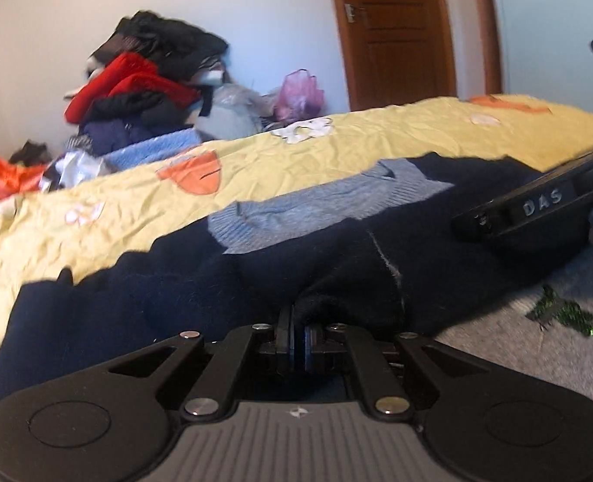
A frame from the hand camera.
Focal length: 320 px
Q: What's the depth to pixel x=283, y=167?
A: The depth is 0.374 m.
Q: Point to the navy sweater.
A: x=260, y=264
